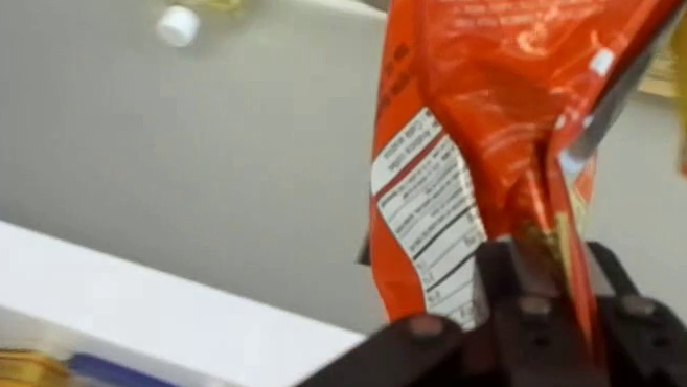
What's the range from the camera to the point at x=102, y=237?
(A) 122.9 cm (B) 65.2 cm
(B) 65.2 cm
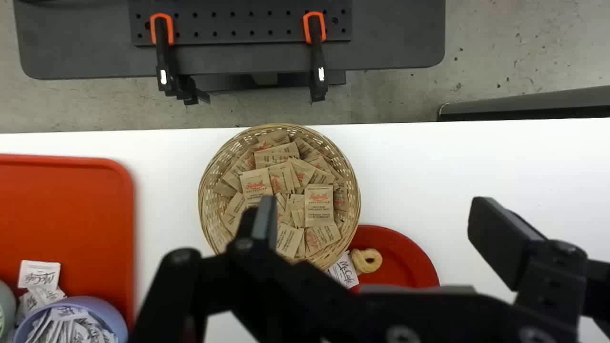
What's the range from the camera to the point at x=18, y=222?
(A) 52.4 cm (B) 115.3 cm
(A) 52.4 cm
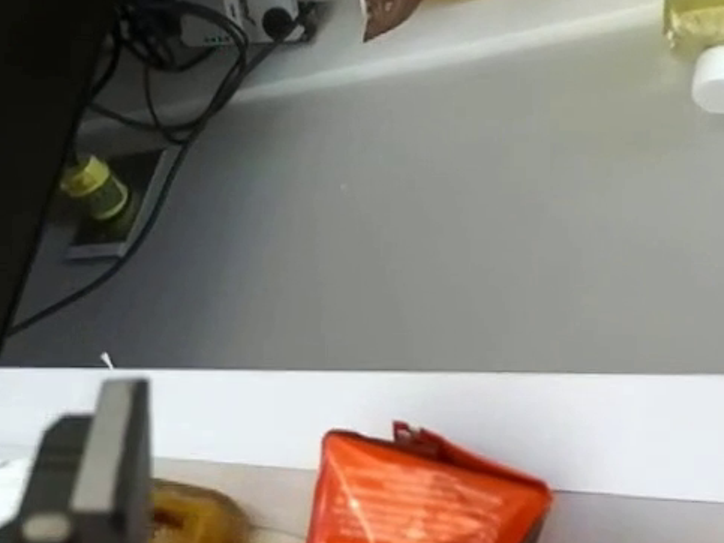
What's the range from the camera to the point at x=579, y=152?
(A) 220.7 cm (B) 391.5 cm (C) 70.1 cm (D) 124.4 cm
(C) 70.1 cm
